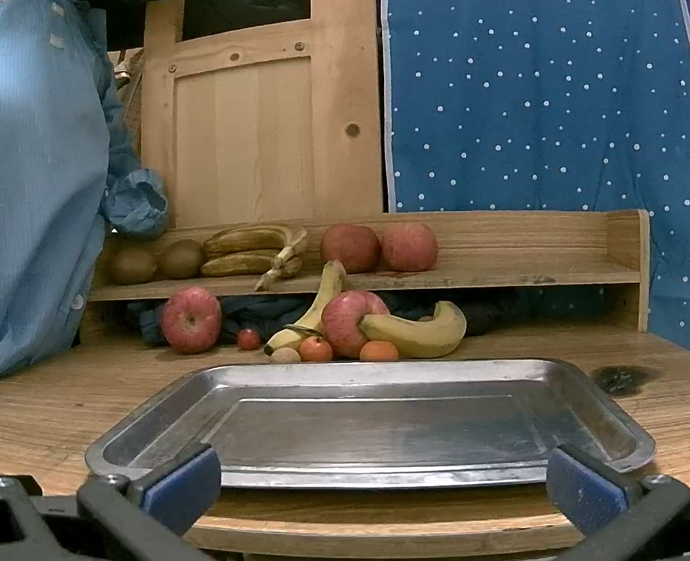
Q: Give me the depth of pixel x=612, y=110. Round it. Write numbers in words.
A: fifty-seven centimetres
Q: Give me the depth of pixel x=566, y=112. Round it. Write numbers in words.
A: sixty centimetres
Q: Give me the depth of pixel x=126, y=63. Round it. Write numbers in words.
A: eighty-eight centimetres
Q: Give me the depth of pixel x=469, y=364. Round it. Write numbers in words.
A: thirty-eight centimetres
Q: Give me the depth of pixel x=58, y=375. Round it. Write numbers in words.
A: forty-six centimetres
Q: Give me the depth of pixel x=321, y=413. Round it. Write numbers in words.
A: thirty-three centimetres
